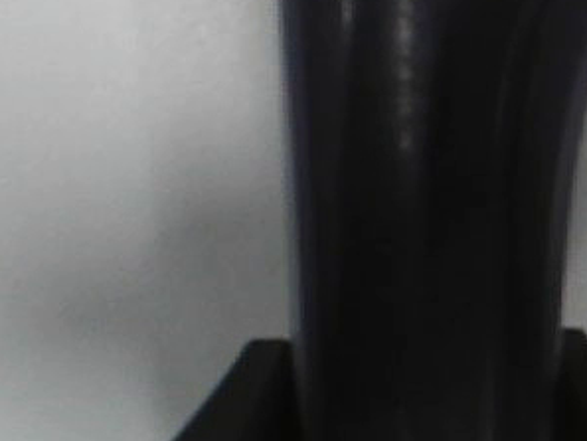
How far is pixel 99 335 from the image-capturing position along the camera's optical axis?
0.476ft

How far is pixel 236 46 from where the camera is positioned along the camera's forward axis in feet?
0.42

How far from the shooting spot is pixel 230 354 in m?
0.14

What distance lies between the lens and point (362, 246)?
12.4 centimetres

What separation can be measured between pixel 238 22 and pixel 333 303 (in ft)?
0.13

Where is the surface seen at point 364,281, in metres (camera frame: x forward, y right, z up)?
(0.125, 0.009, -0.008)

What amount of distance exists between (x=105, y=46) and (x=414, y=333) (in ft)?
0.18

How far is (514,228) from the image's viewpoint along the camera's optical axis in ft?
0.41

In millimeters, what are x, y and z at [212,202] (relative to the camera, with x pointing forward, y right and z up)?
(137, -11, 3)

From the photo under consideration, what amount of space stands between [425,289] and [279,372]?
0.97 inches

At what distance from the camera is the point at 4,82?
0.13 meters

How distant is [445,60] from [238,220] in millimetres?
38

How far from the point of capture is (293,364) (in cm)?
12.2

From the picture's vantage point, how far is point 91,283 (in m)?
0.14

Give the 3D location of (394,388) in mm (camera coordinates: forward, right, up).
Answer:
(127, 13, -22)

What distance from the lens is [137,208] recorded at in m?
0.14

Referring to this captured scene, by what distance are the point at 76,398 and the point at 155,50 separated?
53mm
